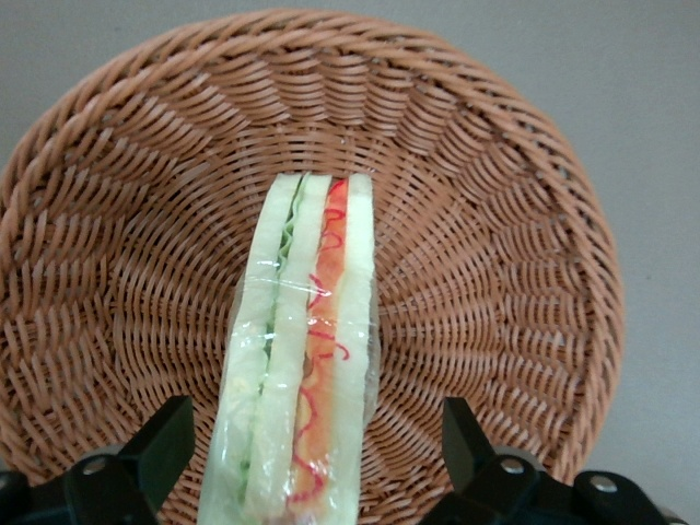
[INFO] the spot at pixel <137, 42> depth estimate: 8 inches
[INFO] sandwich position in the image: <305, 361>
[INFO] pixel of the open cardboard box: not in frame
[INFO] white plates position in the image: can't see any white plates
